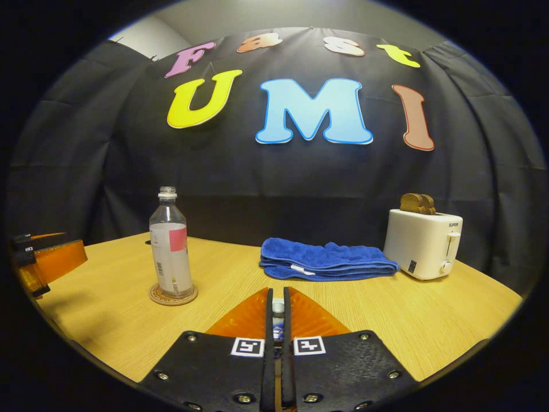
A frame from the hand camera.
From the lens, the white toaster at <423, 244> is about 28.9 centimetres away.
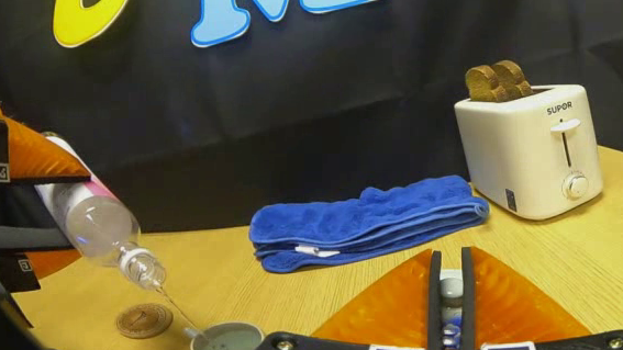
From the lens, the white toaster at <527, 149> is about 32.3 centimetres away.
